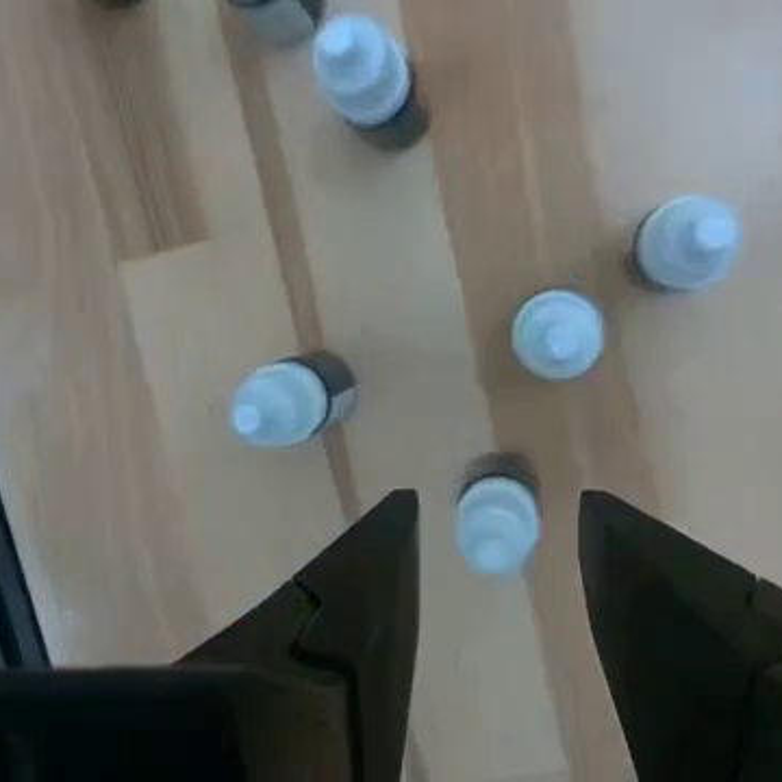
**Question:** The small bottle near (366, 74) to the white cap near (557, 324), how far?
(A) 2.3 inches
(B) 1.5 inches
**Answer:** (A) 2.3 inches

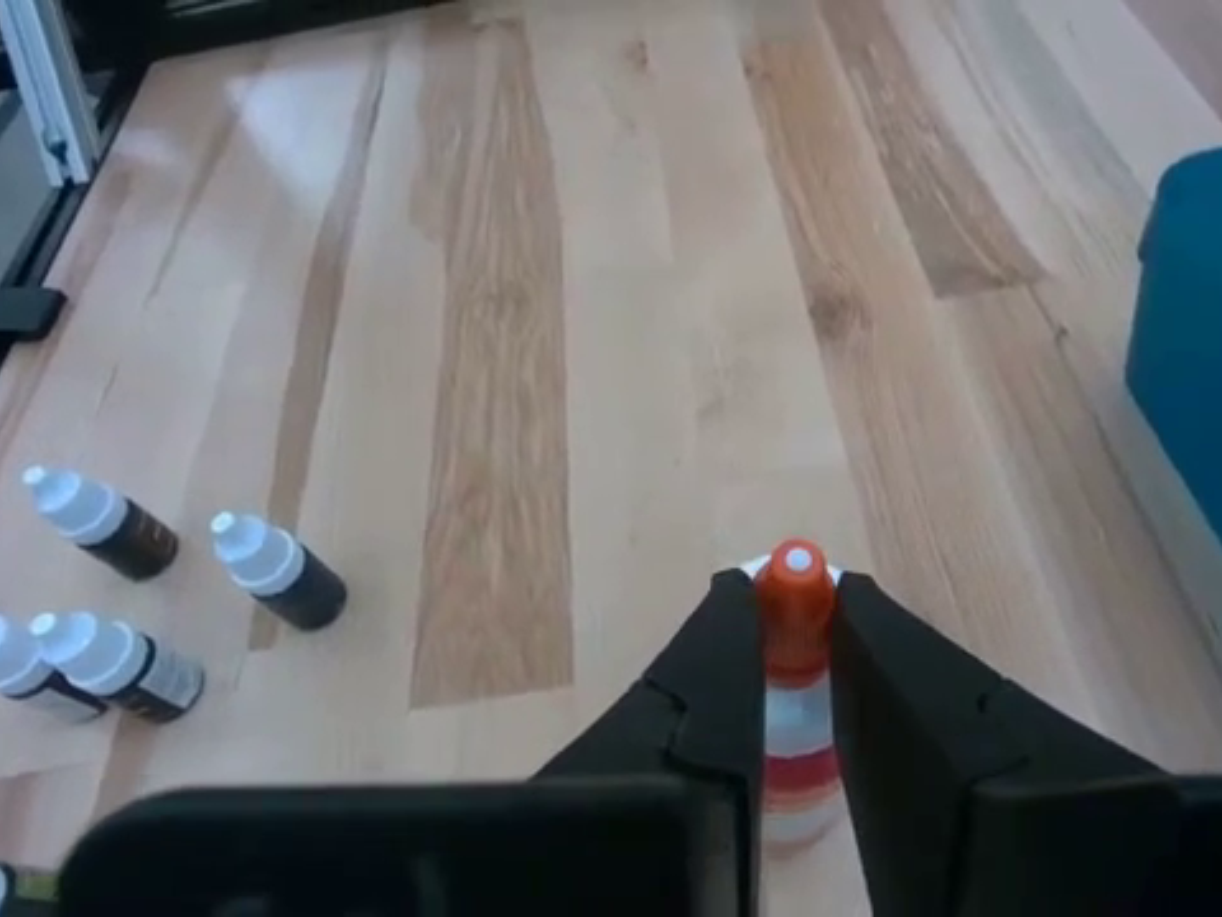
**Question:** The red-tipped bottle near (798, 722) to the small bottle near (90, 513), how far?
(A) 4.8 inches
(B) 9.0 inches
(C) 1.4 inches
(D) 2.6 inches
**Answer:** (B) 9.0 inches

